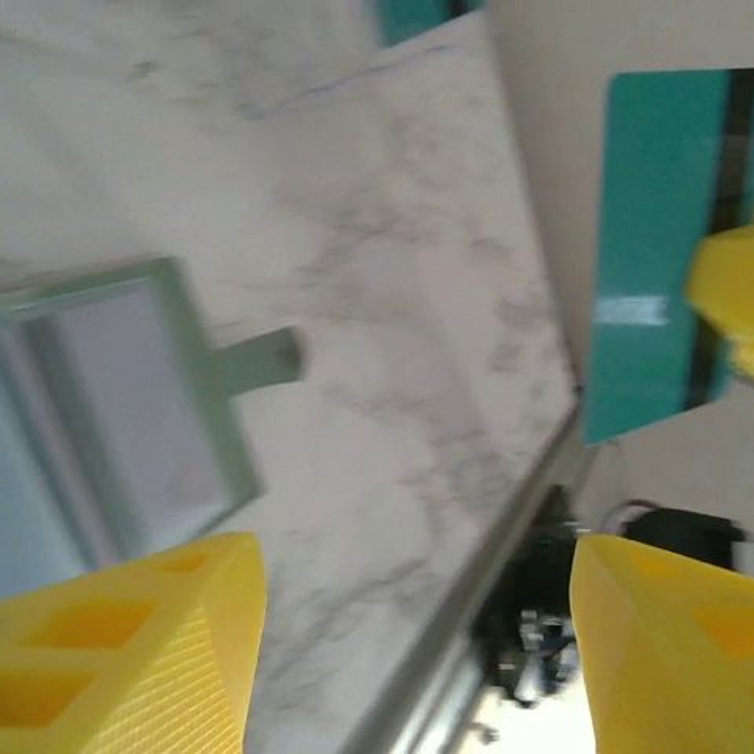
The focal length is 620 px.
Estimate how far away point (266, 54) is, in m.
0.306
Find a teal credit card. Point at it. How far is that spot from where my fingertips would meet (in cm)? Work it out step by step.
Where the fingertips would meet: pixel (418, 566), depth ≈ 9.5 cm
Teal credit card: pixel (685, 142), depth ≈ 13.5 cm
Ahead = object depth - fingertip depth = 13.5 - 9.5 = 4.0 cm
Right of the fingertips ≈ 6.0 cm
Down from the fingertips ≈ -8.1 cm
Straight-line distance = sqrt(ahead^2 + right^2 + down^2) = sqrt(4.0^2 + 6.0^2 + (-8.1)^2) = 10.8 cm
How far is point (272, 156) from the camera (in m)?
0.301
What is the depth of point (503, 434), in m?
0.491
